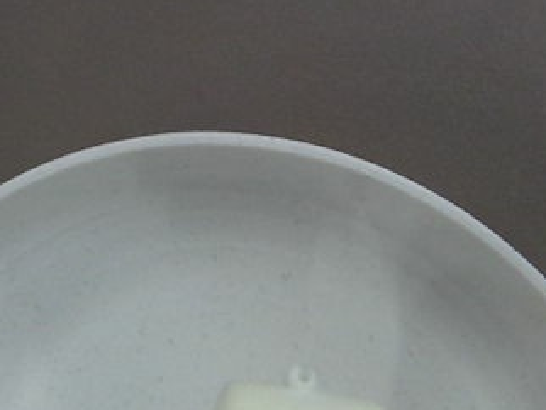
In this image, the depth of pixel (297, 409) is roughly 14.0 centimeters.
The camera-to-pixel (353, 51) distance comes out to 19.7 centimeters.
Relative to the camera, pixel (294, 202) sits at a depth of 18.6 centimeters.
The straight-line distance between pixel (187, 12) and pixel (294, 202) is 5.8 centimeters.
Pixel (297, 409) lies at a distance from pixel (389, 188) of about 5.8 centimeters.
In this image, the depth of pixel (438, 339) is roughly 19.0 centimeters.
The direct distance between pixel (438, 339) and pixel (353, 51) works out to 7.3 centimeters.
